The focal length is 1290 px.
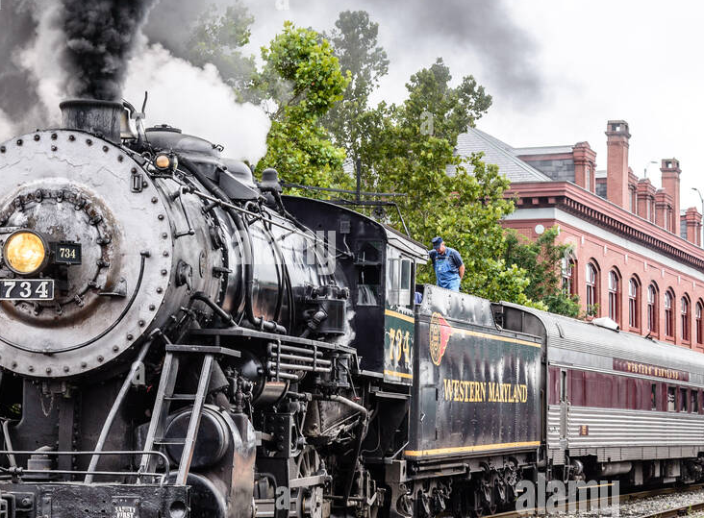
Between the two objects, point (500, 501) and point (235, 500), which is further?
point (500, 501)

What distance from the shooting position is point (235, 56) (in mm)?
23371

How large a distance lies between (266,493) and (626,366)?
44.3ft

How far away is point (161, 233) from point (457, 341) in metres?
6.57

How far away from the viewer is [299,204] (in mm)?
12455

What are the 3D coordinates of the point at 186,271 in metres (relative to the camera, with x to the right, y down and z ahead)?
(-1.12, 0.08, 8.64)

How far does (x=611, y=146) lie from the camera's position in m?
52.4

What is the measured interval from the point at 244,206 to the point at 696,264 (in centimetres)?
5126

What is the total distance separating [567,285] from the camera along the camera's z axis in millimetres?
40909

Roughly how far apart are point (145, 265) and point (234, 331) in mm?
820

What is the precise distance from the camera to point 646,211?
55090 millimetres

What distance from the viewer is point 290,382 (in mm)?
9811

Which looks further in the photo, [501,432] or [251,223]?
[501,432]

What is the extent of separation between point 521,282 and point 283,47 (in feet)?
29.3

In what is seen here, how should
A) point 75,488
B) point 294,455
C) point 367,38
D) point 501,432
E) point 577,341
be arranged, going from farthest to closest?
point 367,38, point 577,341, point 501,432, point 294,455, point 75,488

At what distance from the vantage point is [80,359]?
28.1 ft

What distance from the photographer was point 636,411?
22.5 metres

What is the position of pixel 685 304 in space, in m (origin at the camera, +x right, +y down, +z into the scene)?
(14.70, 2.01, 57.73)

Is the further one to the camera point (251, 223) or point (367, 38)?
point (367, 38)

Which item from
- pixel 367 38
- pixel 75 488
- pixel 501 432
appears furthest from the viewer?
pixel 367 38

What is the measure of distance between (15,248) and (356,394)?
4168mm

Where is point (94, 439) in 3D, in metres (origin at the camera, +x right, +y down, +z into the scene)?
(-1.78, 1.25, 8.80)

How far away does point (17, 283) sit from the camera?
8.46 metres
